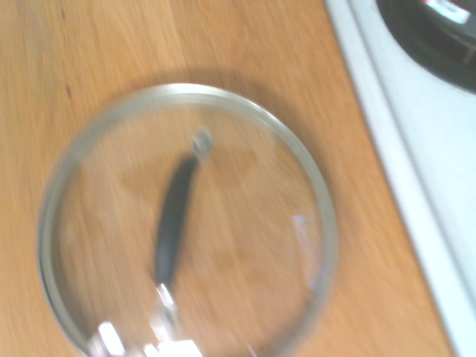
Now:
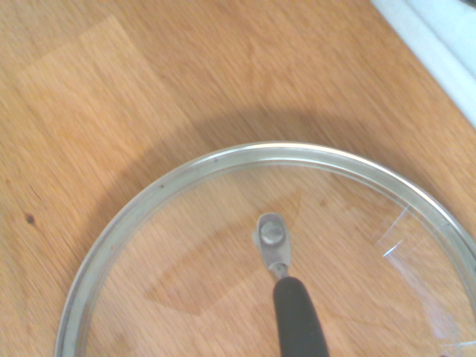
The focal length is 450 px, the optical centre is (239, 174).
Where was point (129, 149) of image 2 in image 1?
[142, 70]
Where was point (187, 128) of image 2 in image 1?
[182, 69]
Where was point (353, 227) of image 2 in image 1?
[261, 165]
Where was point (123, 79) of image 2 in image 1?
[156, 26]
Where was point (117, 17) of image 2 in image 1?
out of view
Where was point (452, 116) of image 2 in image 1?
[354, 120]
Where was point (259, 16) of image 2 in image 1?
[256, 16]
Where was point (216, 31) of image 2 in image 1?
[225, 16]
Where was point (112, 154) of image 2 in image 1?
[131, 69]
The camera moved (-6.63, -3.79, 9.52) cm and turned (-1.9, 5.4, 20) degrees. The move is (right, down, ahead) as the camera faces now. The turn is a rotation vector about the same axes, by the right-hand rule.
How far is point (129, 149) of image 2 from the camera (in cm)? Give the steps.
Match in image 1: (142, 70)
Lens distortion: small
With the camera's turn undone = (142, 70) rotated by (1.9, -5.4, -20) degrees = (63, 100)
Disparity in x = 63 - 129 = -66 px
Pixels from centre = 63 - 239 = -176 px
Depth = (focal length · move right - pixels from centre · move ahead) / disparity = (450 · (-6.63) - (-176) · 9.52) / (-66) = (-2983.5 - (-1675.52)) / (-66) = -1307.98 / (-66) = 19.8 cm
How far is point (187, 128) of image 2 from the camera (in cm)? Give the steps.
Match in image 1: (182, 69)
Lens distortion: small
With the camera's turn undone = (182, 69) rotated by (1.9, -5.4, -20) degrees = (102, 85)
Disparity in x = 102 - 187 = -85 px
Pixels from centre = 102 - 239 = -137 px
Depth = (focal length · move right - pixels from centre · move ahead) / disparity = (450 · (-6.63) - (-137) · 9.52) / (-85) = (-2983.5 - (-1304.24)) / (-85) = -1679.26 / (-85) = 19.8 cm
